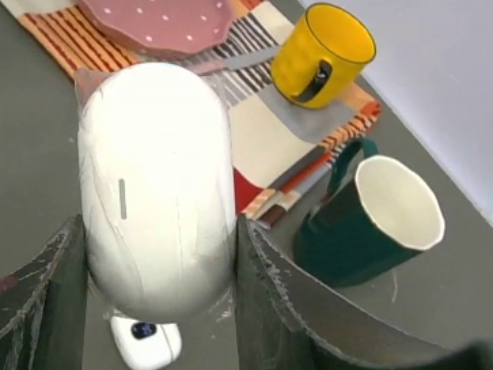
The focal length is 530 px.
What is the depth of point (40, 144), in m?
0.448
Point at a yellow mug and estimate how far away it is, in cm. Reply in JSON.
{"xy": [329, 48], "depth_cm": 53.7}
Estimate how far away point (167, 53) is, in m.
0.552
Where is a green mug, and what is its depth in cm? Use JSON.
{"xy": [389, 202], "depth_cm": 44.7}
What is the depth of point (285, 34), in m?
0.660
